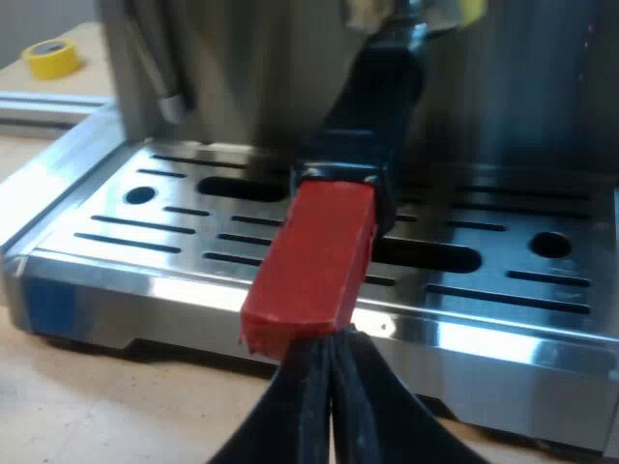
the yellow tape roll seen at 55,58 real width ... 5.3 cm
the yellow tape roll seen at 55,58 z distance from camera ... 63.2 cm
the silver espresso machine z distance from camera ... 25.3 cm
